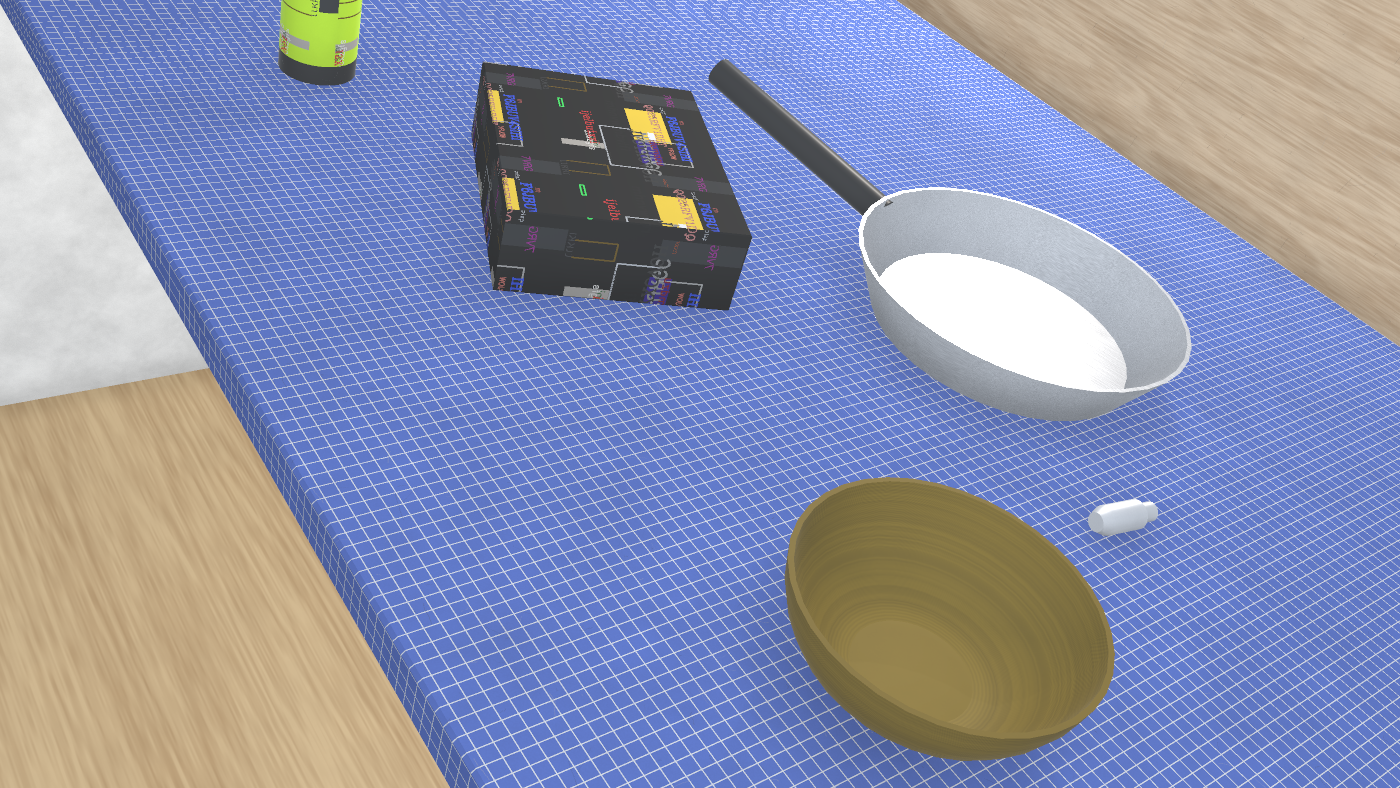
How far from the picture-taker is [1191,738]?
0.65 metres

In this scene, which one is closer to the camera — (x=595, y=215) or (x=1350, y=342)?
(x=595, y=215)

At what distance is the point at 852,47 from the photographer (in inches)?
49.90

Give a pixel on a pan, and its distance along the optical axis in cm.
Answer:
[994, 287], 95.1 cm

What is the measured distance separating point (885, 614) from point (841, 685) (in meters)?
0.11

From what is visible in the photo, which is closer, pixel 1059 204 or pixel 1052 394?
pixel 1052 394

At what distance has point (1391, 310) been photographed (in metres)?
1.05

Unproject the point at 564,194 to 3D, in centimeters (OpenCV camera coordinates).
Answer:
(-8.4, -12.3, 79.0)

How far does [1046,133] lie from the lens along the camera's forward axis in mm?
1220

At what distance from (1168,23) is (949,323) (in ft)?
1.52

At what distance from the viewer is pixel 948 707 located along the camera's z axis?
61.6 cm

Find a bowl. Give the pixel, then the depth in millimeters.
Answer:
(944, 620), 659 millimeters

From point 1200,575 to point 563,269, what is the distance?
42.3 cm

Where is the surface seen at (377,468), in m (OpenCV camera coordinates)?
(-0.164, 0.038, 0.650)

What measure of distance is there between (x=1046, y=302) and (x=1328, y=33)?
1.169ft

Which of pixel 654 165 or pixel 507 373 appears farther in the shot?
pixel 654 165

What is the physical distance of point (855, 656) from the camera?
626mm

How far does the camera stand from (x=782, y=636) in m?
0.63

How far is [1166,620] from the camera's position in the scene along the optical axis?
28.03 inches
